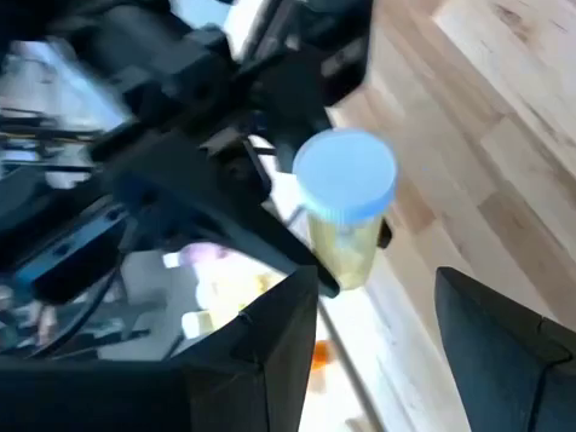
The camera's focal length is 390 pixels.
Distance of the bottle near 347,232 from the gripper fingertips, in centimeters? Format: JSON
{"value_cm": 1.8}
